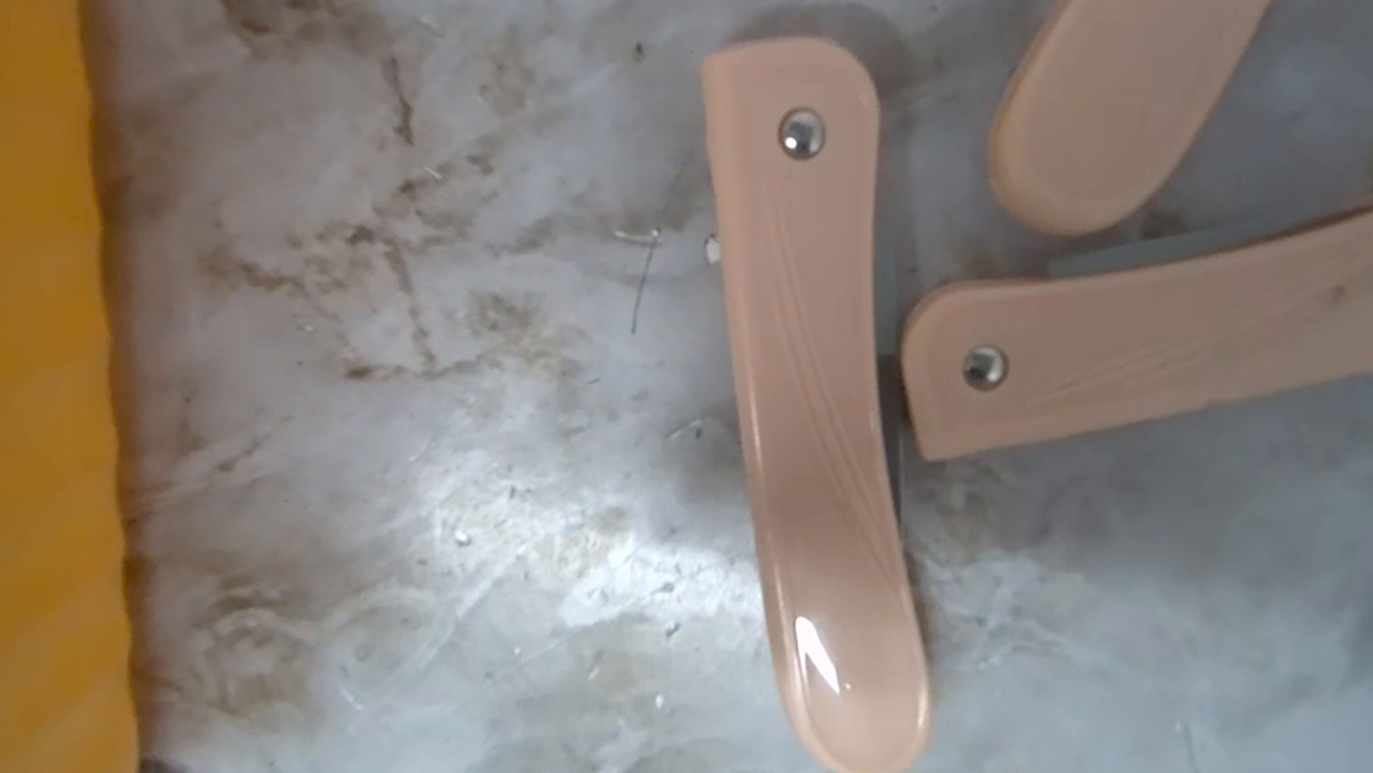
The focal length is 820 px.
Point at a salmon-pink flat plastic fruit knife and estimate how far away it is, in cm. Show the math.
Position in the image: (818, 422)
Edges: (738, 416), (880, 403)
Span in the image = √((880 - 738)² + (416 - 403)²) = 143 px
Actual span ≈ 1.9 cm
Depth = focal length · actual span / span in the image = 820 · 1.9 / 143 = 10.9 cm
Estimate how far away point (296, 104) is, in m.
0.11
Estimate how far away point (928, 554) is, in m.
0.12
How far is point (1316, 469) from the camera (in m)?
0.12
